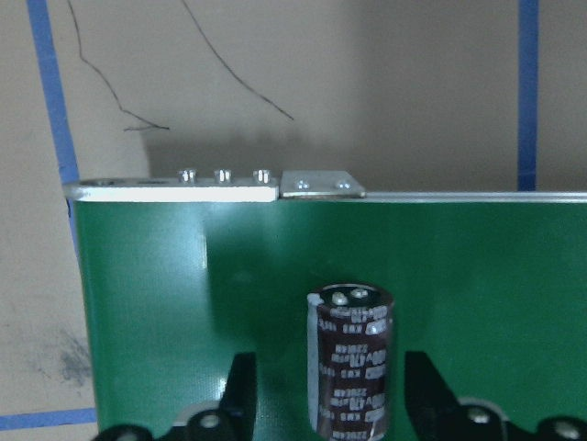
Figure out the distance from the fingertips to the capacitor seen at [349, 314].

Around 3.1 cm

